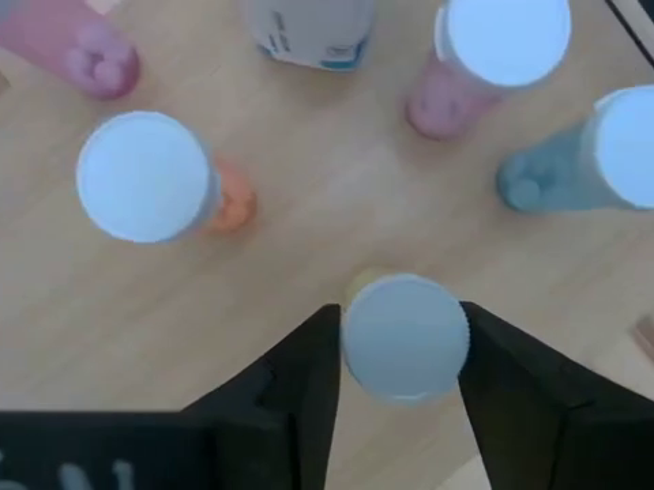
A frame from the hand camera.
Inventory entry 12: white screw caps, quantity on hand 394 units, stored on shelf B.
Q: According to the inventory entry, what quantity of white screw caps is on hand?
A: The quantity on hand is 394 units.
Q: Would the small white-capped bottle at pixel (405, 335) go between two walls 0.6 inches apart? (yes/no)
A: no
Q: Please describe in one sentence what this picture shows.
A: A black gripper holds a white-capped container above a light wooden surface on which several other containers, including pink, orange and blue-green ones, are placed.
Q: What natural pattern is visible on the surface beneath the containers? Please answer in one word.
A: Woodgrain
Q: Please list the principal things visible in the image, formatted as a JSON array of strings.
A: ["black gripper fingers", "white-capped container held in the gripper", "white-capped container with orange contents", "pink container with a white cap", "blue-green container with a white cap", "pink container at the upper left", "white container with blue markings", "light wooden surface"]
